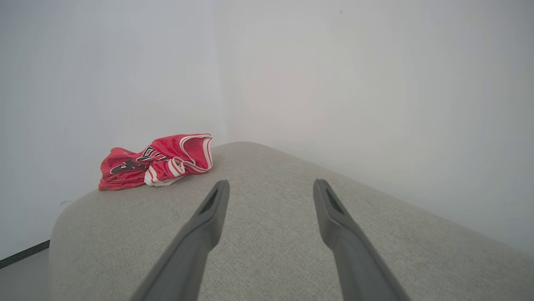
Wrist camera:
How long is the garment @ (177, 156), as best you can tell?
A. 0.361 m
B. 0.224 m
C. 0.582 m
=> B
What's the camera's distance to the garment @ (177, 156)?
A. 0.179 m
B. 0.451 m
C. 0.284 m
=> B
